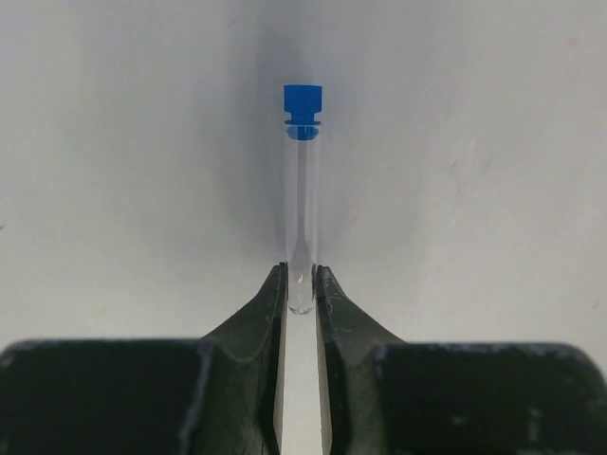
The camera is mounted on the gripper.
Prompt: What would you say the width of the blue cap seen at (302, 99) is (millimetres)?
Response: 12 mm wide.

Prompt: How far away does the blue cap seen at (302, 99) sit from the point where this was shot (millimetres)?
Response: It's roughly 120 mm from the lens.

